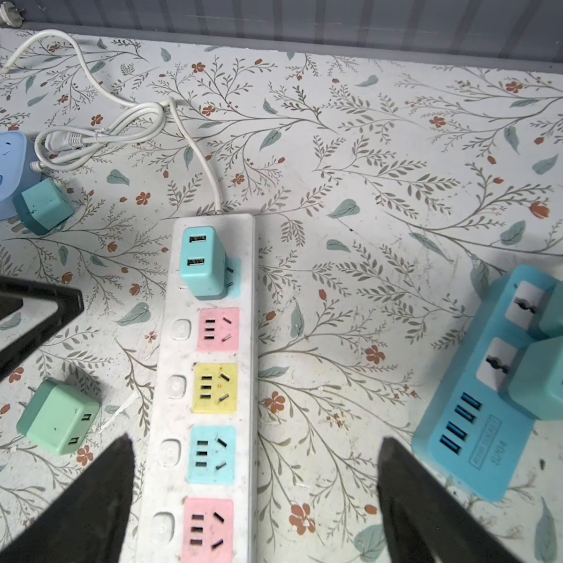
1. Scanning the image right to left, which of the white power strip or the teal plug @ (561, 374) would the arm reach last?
the white power strip
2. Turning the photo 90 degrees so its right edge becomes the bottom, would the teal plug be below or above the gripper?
below
